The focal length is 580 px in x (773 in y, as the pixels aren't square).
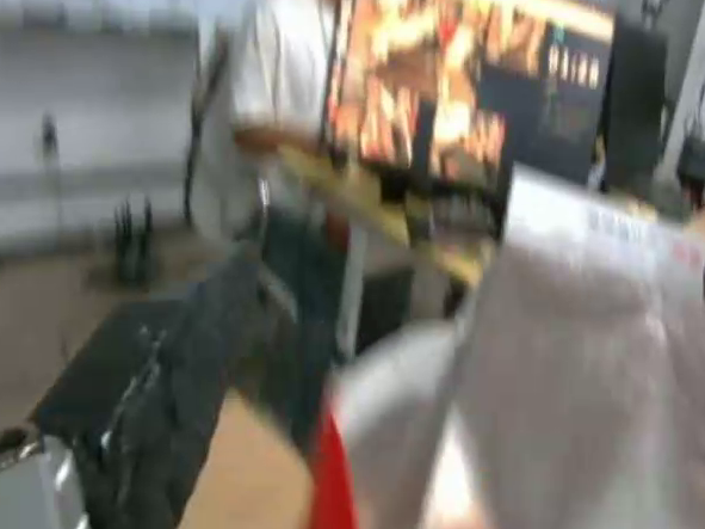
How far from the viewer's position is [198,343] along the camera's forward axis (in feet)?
0.35

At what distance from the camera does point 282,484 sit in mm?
643

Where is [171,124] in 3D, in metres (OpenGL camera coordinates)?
(-0.865, 0.508, -2.974)

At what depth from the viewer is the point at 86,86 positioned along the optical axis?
2662 mm

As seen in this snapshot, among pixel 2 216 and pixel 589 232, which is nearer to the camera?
pixel 589 232

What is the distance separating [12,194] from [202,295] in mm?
2817

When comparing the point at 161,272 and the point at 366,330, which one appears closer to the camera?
the point at 366,330

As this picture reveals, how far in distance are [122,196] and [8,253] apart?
18.99 inches

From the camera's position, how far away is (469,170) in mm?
1287

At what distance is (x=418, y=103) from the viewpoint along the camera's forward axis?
127.8 cm

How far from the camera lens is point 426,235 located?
4.163ft

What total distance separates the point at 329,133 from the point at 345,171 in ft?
1.01

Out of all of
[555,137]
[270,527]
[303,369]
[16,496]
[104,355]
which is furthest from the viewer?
[303,369]

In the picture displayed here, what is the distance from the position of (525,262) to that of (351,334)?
1.14 m

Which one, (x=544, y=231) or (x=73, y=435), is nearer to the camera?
(x=73, y=435)

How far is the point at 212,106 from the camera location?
192.1 centimetres

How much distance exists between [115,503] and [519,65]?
4.195 feet

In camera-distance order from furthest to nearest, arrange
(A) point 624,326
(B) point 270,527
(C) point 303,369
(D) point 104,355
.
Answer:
(C) point 303,369 → (B) point 270,527 → (A) point 624,326 → (D) point 104,355

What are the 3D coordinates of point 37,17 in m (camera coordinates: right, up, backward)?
(-1.154, 0.688, -2.337)

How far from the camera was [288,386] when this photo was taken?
73.31 inches

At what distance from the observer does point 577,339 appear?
0.35 m

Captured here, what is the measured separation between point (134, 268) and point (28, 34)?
2.671ft

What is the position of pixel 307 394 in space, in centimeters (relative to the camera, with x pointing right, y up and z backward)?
(-13.3, -30.1, -182.9)
